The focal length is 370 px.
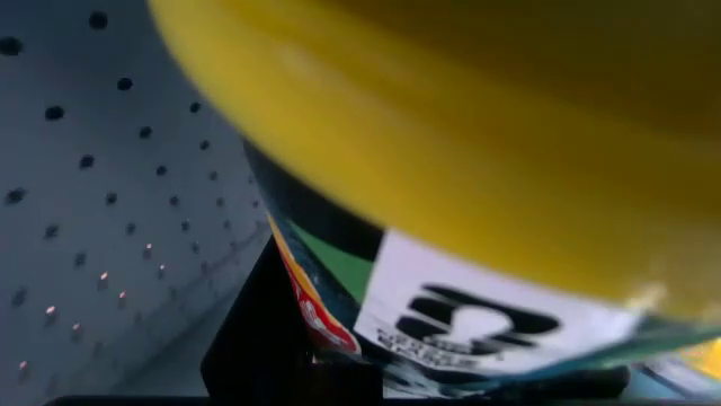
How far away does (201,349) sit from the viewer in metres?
0.28

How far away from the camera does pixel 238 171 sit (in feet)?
0.70

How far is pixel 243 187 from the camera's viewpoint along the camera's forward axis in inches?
8.81
